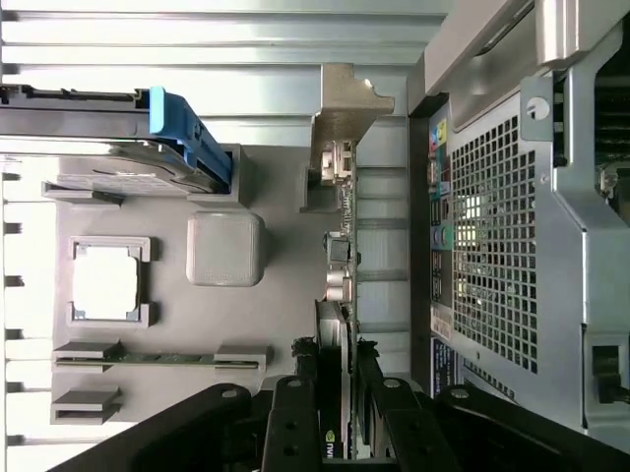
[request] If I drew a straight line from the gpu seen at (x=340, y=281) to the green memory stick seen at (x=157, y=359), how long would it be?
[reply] I get 180 mm.
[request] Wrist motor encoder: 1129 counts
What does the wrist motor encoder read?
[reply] 1129 counts
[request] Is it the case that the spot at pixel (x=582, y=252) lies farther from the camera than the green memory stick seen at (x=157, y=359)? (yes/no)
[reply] no
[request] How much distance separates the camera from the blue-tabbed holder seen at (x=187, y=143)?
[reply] The depth is 147 mm.
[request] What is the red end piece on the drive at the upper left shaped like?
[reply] The end piece is blue, not red.
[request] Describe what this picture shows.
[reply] A black robot gripper holds a computer expansion card above a grey tray of computer parts, with an open metal computer case on the right.
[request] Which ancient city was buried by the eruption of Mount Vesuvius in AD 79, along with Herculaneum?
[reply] Pompeii
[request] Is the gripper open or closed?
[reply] The gripper is closed around a card.
